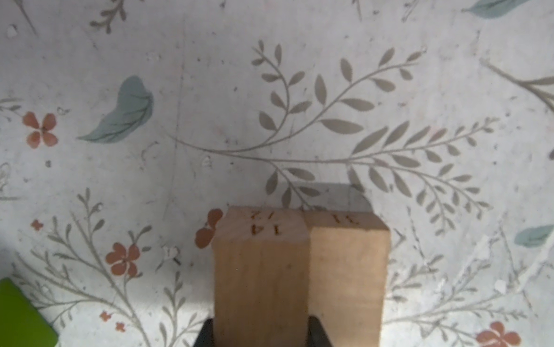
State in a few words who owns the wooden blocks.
Can't tell from the photo.

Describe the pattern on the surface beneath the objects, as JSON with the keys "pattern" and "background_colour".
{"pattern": "leafy sprigs and flowers", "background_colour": "pale grey"}

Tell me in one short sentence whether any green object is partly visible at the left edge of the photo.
Yes, part of a green object is visible at the lower left edge.

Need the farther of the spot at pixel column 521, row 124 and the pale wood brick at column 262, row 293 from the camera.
the spot at pixel column 521, row 124

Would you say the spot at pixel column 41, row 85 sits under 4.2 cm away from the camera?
no

